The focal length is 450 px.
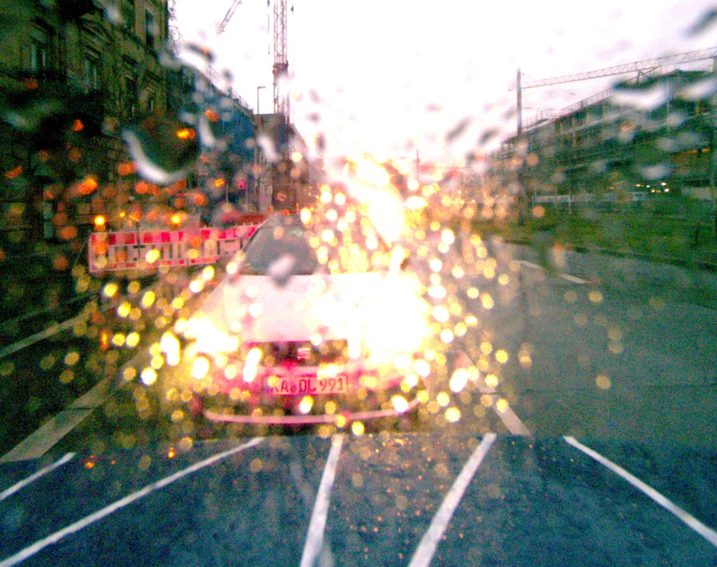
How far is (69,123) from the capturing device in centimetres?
1309

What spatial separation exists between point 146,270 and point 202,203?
1438 centimetres

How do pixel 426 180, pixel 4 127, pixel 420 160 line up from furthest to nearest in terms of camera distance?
pixel 420 160
pixel 426 180
pixel 4 127

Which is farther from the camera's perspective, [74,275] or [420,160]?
[420,160]

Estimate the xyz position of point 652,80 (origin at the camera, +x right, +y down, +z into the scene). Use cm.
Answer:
(4398, -3045, 6470)

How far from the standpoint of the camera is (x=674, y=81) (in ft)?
202

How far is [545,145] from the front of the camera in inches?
875

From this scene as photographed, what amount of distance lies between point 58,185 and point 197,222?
7249 mm

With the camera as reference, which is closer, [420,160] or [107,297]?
[107,297]

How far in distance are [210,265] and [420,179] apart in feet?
192

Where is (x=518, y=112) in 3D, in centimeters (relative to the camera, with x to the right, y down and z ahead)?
(983, -1052, 2646)

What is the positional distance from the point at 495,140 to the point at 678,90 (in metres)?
49.8

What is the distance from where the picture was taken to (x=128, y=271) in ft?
34.0

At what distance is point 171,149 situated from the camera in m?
23.0

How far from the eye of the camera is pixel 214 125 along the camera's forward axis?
25.6 meters

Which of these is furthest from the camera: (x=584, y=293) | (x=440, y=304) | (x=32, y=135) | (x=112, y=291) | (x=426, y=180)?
(x=426, y=180)

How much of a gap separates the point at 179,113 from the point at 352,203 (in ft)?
37.0

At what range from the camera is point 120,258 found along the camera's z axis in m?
10.2

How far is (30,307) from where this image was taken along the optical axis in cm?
772

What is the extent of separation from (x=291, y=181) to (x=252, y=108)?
776cm

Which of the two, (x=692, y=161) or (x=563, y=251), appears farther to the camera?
(x=692, y=161)

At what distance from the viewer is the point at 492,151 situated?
31542mm

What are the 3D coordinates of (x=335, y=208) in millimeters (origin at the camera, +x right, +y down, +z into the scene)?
(-1002, -3314, 19048)
